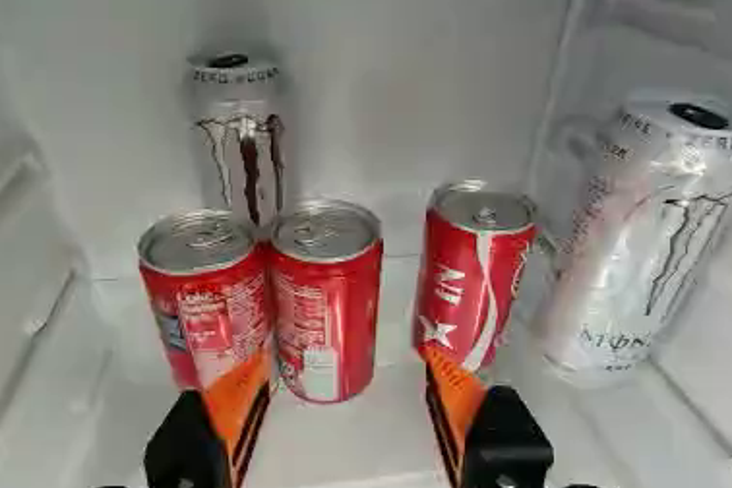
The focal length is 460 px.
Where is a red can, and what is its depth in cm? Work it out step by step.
Position in the image: (477, 225)
Opposite edges: (422, 260), (515, 287)
Apparent size = √((515 - 422)² + (287 - 260)²) = 97 px
Real size ≈ 5.1 cm
Depth = focal length · real size / apparent size = 460 · 5.1 / 97 = 24.2 cm
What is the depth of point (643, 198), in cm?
19.9
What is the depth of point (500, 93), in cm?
33.7
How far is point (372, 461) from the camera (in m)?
0.406
